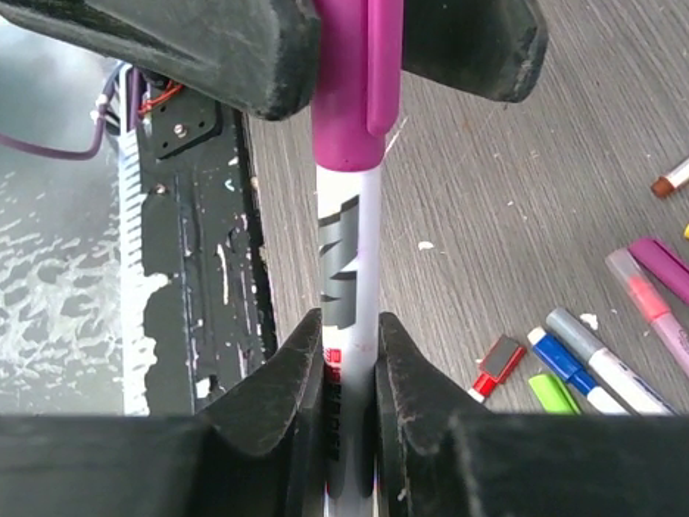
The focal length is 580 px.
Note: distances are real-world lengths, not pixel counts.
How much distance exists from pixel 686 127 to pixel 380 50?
0.296 m

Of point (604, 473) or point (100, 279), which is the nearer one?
point (604, 473)

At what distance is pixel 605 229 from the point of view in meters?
0.310

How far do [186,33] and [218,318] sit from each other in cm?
34.8

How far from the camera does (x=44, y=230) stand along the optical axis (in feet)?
1.806

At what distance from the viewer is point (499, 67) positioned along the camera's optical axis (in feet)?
0.316

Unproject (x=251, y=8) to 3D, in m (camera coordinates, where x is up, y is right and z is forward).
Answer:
(0.031, -0.012, 0.071)

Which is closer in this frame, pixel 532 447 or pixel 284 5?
pixel 532 447

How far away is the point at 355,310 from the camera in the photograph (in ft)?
0.329

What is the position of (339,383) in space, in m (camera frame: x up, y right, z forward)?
(-0.023, -0.001, 0.107)

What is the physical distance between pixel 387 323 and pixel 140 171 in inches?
17.08

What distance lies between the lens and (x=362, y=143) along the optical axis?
85mm

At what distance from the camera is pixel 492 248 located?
13.31 inches

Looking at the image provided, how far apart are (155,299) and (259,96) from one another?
0.405 m

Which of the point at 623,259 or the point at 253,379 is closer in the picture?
the point at 253,379

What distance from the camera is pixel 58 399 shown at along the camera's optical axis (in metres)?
0.469

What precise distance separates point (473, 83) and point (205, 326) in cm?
35.2

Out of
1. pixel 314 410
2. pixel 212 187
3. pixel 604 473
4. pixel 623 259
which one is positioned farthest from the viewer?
pixel 212 187

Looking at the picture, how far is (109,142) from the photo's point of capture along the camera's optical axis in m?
0.548

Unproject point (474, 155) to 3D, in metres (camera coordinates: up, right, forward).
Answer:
(0.065, 0.082, 0.363)

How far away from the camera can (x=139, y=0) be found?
95 mm

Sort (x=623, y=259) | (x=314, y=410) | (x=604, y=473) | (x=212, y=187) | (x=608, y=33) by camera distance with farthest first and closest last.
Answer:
1. (x=212, y=187)
2. (x=608, y=33)
3. (x=623, y=259)
4. (x=314, y=410)
5. (x=604, y=473)

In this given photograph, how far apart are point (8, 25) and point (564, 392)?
2.584 feet
